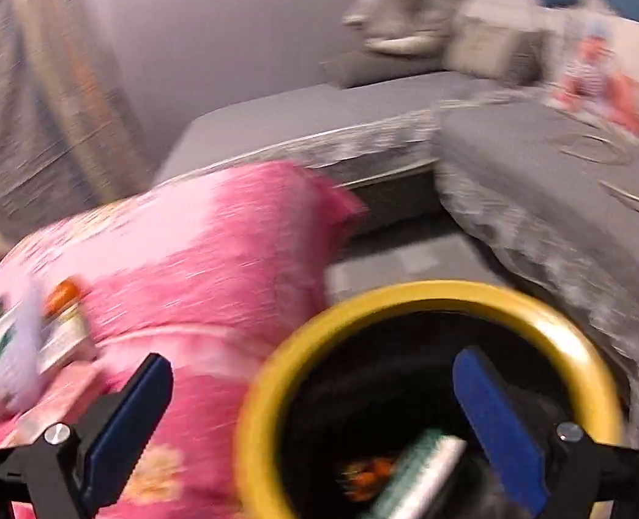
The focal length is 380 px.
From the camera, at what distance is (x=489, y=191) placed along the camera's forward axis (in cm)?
84.9

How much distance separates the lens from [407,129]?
1082 mm

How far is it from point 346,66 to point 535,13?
92.9 centimetres

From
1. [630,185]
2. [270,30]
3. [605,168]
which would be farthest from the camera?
[270,30]

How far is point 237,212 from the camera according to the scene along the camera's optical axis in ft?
1.573

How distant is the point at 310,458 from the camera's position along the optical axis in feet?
0.937

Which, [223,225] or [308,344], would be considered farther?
[223,225]

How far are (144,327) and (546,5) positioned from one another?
168.2 centimetres

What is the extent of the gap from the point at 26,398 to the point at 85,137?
4.682 feet

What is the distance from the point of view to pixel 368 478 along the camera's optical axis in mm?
308

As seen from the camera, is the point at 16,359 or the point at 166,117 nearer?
the point at 16,359

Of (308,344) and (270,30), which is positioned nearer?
(308,344)

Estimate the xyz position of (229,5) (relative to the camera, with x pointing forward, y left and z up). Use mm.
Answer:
(1568, 458, 1296)

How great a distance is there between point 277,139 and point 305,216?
2.163 ft

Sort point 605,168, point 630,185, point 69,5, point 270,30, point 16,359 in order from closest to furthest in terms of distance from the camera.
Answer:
point 16,359, point 630,185, point 605,168, point 69,5, point 270,30

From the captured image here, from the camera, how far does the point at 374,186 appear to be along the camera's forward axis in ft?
3.871

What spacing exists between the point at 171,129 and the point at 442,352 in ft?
6.457

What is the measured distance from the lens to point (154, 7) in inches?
58.39

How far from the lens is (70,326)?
323mm

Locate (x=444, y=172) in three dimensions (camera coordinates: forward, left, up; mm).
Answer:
(1084, -383, 264)

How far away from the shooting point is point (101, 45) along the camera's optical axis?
150.1 centimetres

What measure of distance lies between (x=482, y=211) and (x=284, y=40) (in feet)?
4.723

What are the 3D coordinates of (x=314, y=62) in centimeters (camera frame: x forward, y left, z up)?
(181.9, 2.5, 105.0)
